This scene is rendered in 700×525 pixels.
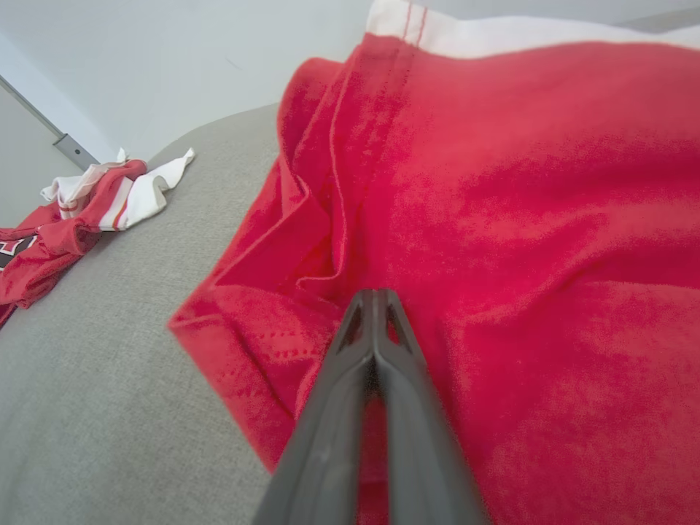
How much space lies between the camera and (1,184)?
80.9 centimetres

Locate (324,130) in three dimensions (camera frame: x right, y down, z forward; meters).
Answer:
(-0.009, -0.044, 0.120)

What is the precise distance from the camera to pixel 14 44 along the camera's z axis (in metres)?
0.796

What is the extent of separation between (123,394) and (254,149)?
0.200 m

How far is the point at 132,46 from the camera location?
2.120 feet

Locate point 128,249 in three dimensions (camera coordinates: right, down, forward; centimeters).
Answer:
(-17.1, -1.0, 29.2)

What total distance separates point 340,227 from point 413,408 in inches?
2.77

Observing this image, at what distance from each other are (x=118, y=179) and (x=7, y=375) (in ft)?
0.590

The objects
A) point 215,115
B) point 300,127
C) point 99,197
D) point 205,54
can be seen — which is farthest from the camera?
point 215,115

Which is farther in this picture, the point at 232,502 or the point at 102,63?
the point at 102,63

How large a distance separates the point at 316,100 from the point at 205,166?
246mm

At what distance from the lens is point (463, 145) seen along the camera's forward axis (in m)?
0.110

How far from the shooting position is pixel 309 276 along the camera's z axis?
0.419 ft

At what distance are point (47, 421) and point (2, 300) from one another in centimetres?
18.1

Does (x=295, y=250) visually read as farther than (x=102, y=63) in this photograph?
No

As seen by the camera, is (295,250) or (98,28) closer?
(295,250)

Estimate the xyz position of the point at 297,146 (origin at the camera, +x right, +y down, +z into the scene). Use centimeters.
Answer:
(-1.8, -4.0, 12.5)

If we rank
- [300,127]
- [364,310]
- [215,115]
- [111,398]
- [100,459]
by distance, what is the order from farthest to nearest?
[215,115], [111,398], [100,459], [300,127], [364,310]

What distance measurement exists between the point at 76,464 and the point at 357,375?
0.187 metres

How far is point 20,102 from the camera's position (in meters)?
0.824

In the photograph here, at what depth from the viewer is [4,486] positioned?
20.8cm

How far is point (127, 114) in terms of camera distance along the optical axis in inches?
32.16

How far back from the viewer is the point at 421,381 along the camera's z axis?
0.072 meters
